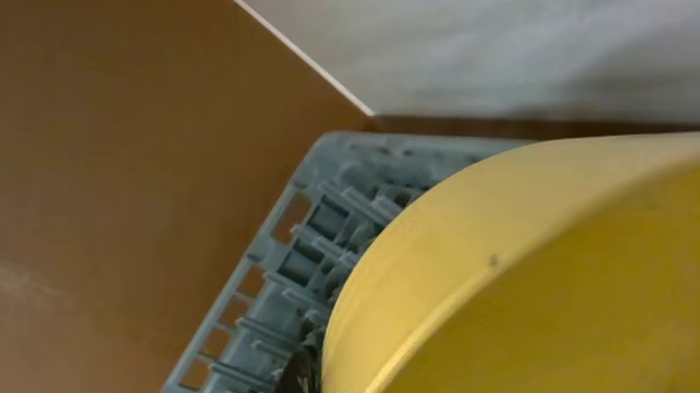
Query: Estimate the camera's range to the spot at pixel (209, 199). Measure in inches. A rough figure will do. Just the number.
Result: 23
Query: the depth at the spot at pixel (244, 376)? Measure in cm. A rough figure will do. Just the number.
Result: 48
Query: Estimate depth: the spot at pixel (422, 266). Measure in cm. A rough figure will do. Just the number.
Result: 8
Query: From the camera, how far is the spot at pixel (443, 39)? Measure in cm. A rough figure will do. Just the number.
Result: 40
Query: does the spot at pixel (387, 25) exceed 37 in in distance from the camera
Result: No.
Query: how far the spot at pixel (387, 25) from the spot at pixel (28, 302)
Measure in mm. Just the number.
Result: 499
